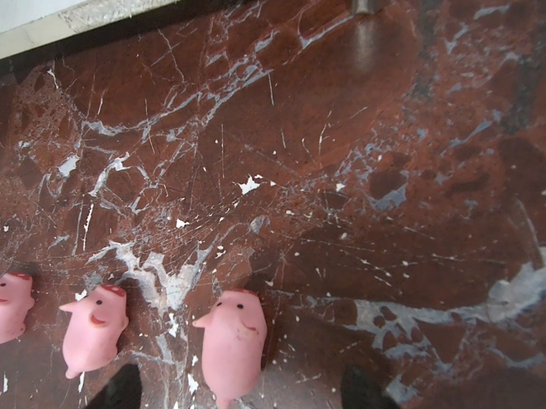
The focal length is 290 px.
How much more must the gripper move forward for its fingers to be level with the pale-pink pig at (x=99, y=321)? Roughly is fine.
6 cm.
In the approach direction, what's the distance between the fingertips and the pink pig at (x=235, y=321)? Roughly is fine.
4 cm.
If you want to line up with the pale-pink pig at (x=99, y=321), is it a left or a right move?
Left.
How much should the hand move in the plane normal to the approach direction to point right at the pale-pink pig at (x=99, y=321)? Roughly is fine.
Left by 8 cm; down by 4 cm.
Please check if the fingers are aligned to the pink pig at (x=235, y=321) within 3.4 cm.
Yes.
